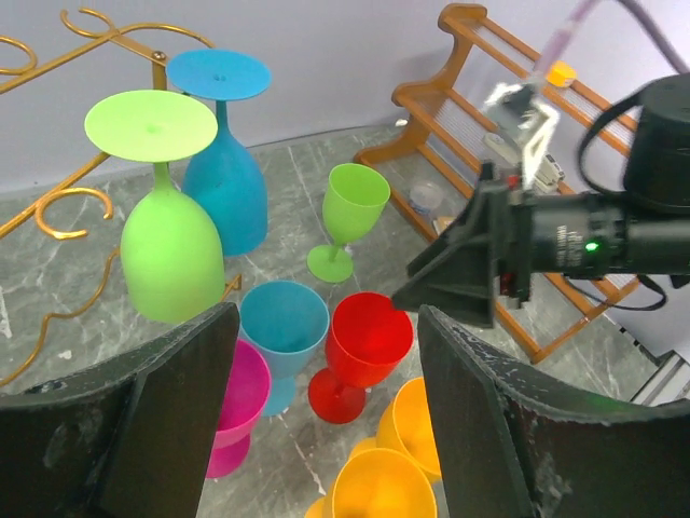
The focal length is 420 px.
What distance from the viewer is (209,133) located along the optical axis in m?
0.260

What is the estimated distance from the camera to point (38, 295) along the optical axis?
51.3 cm

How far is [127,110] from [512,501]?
0.282m

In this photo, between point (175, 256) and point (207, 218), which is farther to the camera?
point (207, 218)

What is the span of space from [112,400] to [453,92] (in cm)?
84.6

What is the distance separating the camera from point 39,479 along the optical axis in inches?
2.21

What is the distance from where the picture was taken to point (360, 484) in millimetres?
378

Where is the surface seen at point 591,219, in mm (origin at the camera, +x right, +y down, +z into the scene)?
(161, -28, 273)

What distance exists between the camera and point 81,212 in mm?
606

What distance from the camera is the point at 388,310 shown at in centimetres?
44.4

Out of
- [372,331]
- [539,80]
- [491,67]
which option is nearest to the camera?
[539,80]

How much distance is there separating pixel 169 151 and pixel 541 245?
0.243m

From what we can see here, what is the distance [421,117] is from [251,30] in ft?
0.982

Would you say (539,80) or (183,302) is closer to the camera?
(539,80)

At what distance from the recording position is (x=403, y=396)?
39.8 cm

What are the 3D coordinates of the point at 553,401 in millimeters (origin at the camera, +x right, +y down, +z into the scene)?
(35, 24, 70)

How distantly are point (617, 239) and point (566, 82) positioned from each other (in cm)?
43.8

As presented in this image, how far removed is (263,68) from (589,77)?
2.087 feet

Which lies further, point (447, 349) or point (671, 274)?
point (671, 274)

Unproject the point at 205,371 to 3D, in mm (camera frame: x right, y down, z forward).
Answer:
(-38, 30, 115)

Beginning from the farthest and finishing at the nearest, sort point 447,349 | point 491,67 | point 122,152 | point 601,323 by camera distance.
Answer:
point 491,67 → point 601,323 → point 122,152 → point 447,349

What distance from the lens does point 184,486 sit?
0.345 feet

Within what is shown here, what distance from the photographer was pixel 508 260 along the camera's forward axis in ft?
0.961
